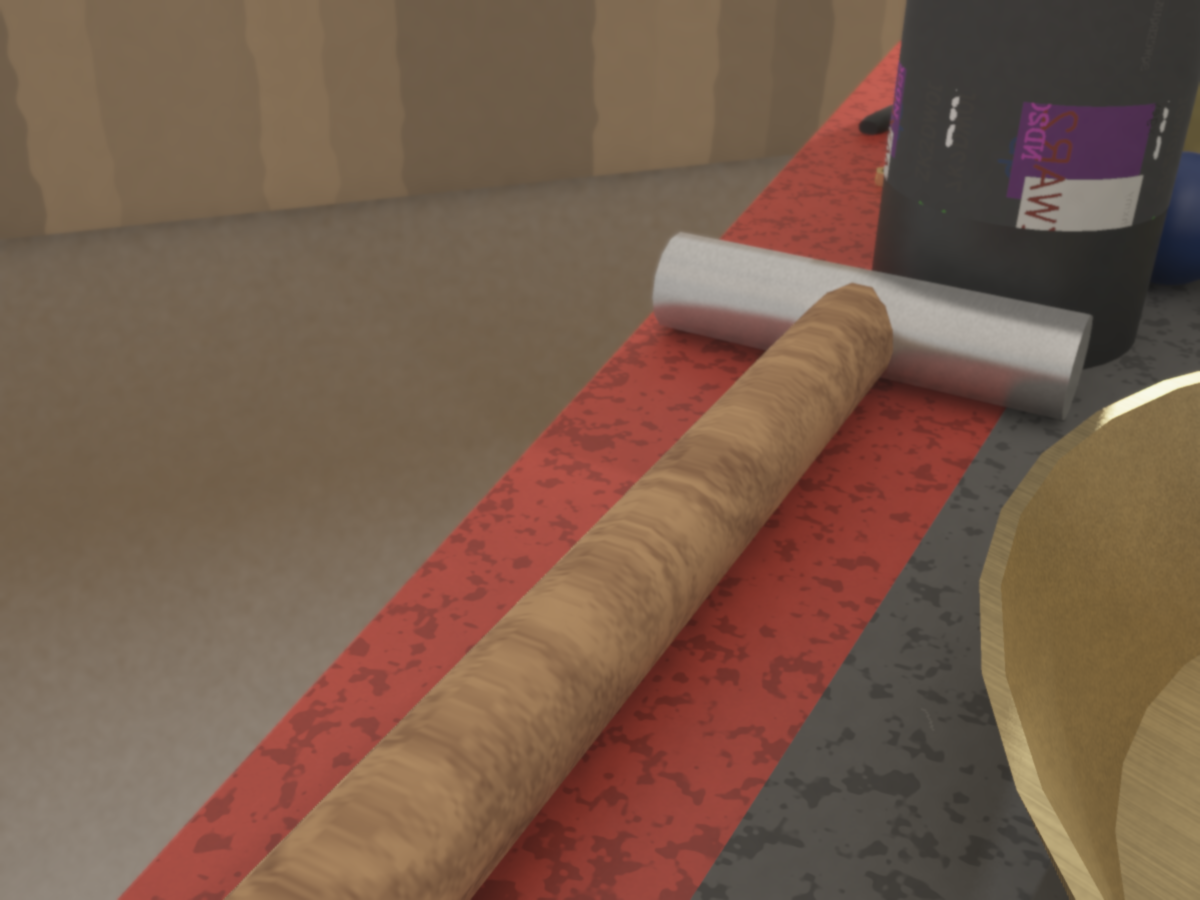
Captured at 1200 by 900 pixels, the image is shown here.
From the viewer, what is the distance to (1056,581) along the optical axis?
0.677ft

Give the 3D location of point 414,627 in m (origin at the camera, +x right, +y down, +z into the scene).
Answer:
(-0.036, 0.034, 0.248)

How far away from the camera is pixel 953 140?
1.068 feet

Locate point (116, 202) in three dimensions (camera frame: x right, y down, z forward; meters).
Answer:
(-1.134, -0.580, 3.025)

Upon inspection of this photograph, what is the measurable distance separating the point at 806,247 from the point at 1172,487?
0.669 ft

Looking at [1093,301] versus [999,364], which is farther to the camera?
[1093,301]

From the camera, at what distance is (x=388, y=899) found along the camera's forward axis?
164 millimetres

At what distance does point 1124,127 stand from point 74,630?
5.548 feet

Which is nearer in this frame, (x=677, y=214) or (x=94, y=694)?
(x=94, y=694)

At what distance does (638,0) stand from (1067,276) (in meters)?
3.110

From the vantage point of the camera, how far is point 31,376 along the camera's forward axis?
7.826 feet

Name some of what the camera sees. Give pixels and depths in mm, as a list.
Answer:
- hammer [655,557]: 227 mm

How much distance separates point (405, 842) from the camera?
17.0 cm

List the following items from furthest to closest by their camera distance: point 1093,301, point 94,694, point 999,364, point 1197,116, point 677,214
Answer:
1. point 677,214
2. point 94,694
3. point 1197,116
4. point 1093,301
5. point 999,364

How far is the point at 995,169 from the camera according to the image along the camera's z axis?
0.321 metres

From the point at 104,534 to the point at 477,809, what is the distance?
75.25 inches

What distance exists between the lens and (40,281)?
276.6 cm

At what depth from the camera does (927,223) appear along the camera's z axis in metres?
0.340
